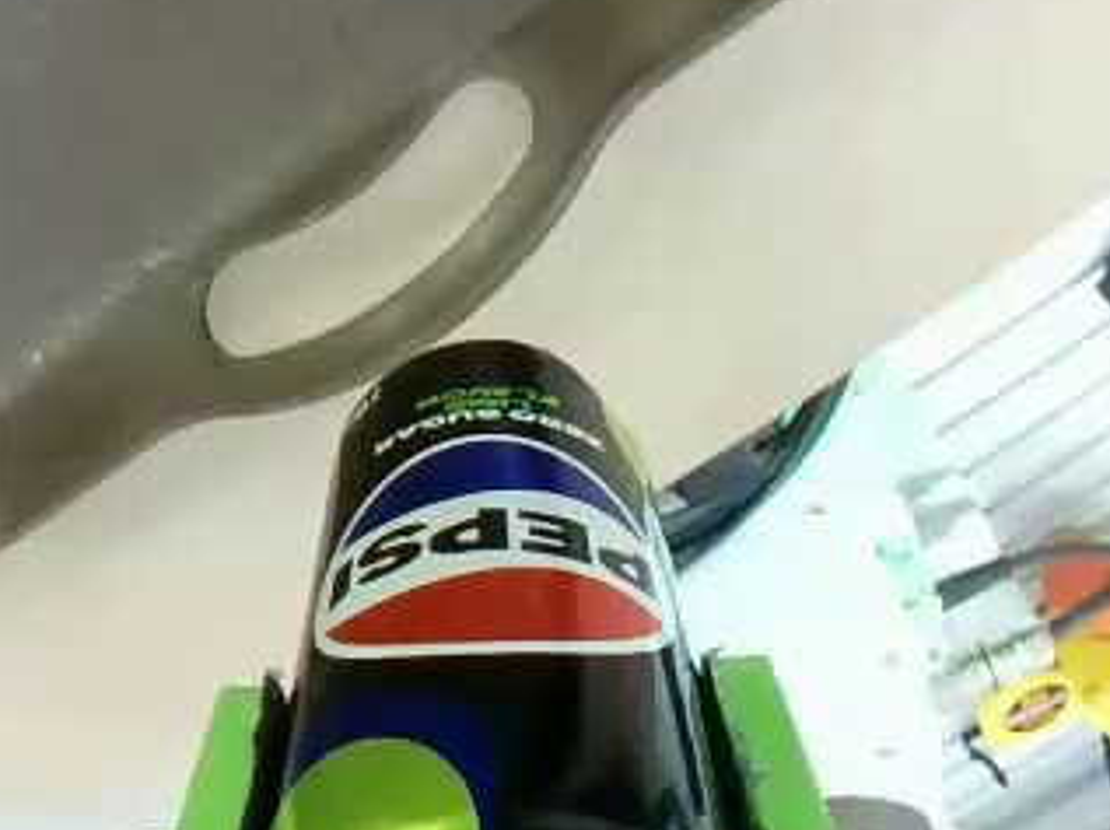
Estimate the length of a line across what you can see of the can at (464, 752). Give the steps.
Actual size ≈ 4.1 cm
Edge pixels: (288, 752), (709, 752)
Apparent size = 709 - 288 = 421 px
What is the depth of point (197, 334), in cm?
27.5
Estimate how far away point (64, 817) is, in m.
0.397
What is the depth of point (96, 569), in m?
0.329
